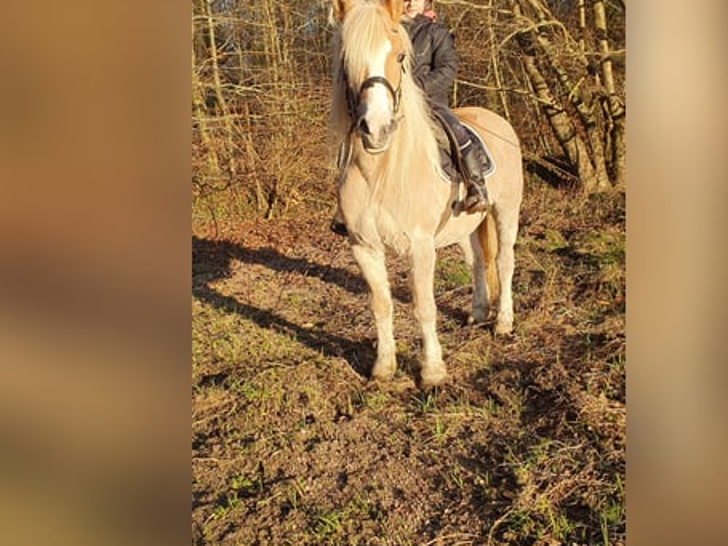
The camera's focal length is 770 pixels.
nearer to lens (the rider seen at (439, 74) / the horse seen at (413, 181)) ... the horse
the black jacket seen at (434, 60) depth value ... 408 centimeters
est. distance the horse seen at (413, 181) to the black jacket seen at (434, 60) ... 102 centimeters
